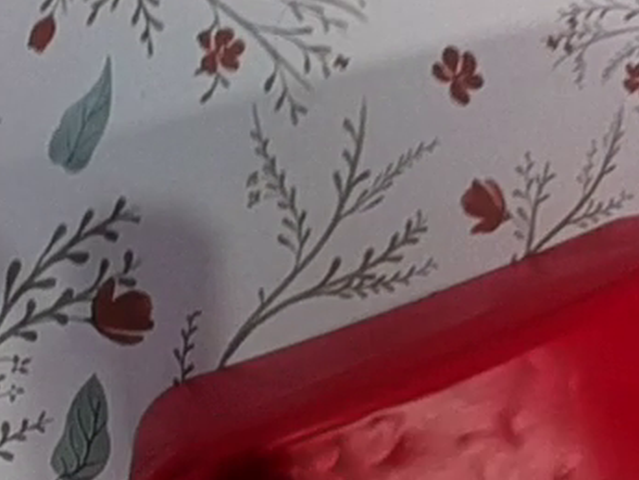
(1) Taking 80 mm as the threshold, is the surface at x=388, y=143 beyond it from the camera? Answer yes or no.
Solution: Yes.
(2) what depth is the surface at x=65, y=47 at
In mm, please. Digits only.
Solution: 153
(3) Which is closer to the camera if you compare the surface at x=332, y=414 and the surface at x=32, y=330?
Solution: surface at x=332, y=414
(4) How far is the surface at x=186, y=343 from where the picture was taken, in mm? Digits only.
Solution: 158
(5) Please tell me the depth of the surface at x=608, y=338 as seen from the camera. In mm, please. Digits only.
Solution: 114
